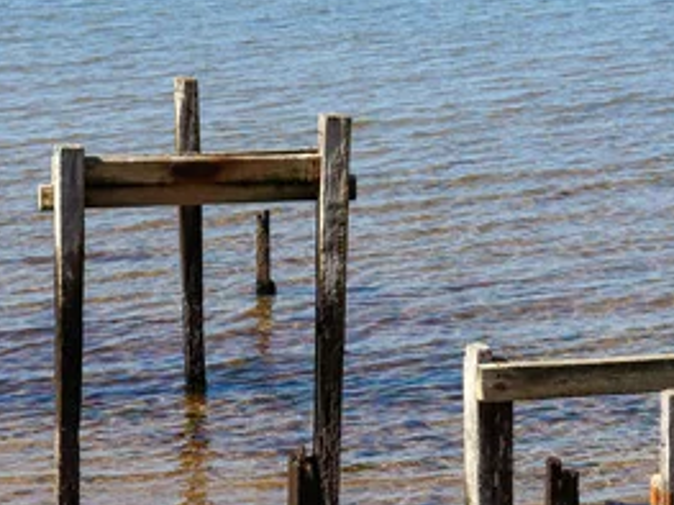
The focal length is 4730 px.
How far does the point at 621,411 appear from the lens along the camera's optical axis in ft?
88.6

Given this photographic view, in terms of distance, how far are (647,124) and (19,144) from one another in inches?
236

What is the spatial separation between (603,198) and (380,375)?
886 cm

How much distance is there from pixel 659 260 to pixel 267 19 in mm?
22147

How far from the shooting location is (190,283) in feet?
93.5

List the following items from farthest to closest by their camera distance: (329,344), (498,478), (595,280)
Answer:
(595,280) → (329,344) → (498,478)

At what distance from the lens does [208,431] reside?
26.9 m

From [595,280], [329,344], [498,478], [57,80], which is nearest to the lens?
[498,478]

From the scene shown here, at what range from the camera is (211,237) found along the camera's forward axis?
118 ft

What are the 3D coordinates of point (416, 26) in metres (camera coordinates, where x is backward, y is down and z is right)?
(-53.91, -2.57, 0.91)

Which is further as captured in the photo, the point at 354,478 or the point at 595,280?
the point at 595,280

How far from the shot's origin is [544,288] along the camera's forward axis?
3220cm

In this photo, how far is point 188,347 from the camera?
2847 cm

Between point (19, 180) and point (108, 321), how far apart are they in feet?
23.2

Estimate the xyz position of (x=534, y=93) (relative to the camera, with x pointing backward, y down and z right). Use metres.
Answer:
(-45.83, -1.54, 1.91)

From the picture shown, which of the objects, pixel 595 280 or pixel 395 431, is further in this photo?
pixel 595 280

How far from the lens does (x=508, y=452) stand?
16473mm

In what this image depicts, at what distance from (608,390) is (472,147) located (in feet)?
79.2

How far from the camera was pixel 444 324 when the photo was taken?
3073 cm

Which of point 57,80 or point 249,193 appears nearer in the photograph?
point 249,193

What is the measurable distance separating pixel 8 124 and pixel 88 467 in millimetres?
17084

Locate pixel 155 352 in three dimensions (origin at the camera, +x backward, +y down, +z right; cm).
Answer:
(-2978, 63, -114)

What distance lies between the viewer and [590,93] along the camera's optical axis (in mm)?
45915
